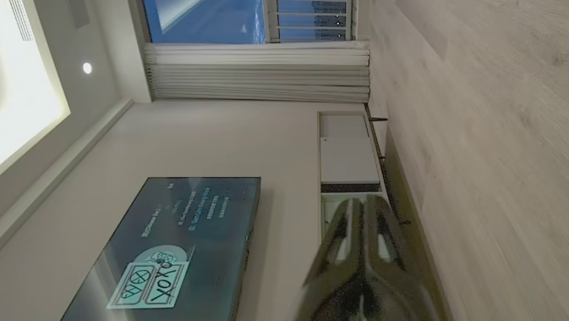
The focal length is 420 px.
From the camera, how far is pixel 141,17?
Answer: approximately 4.334m
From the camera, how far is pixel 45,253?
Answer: approximately 2.587m
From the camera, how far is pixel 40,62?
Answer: approximately 3.589m
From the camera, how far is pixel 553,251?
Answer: approximately 0.851m
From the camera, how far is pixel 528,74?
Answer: approximately 0.934m
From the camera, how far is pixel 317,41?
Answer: approximately 4.178m
